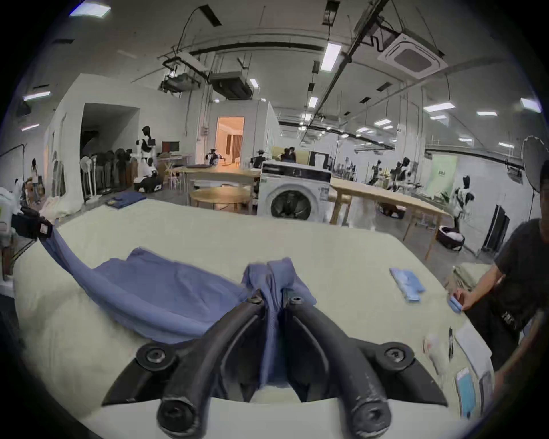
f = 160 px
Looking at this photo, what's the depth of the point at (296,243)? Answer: approx. 66 cm
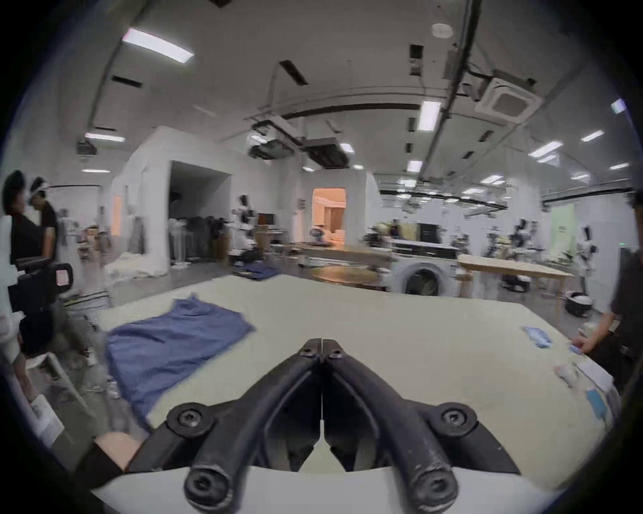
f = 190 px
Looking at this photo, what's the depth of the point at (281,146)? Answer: approx. 513 cm
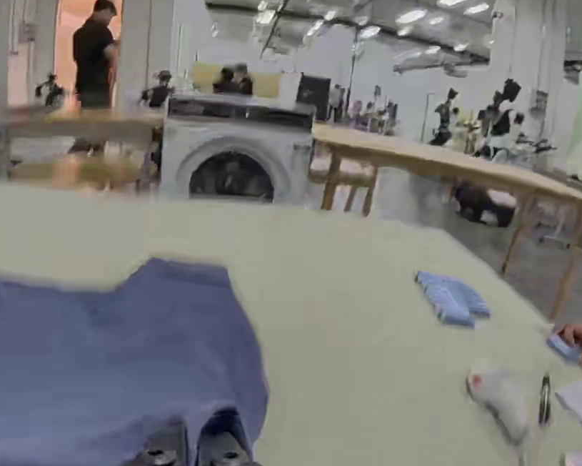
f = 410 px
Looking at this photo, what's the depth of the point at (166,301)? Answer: approx. 51 cm
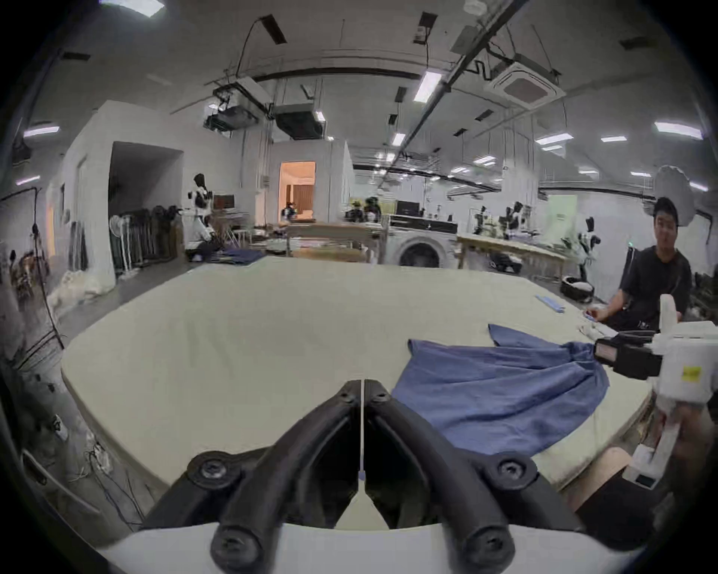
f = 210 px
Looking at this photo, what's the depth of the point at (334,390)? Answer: approx. 32 cm
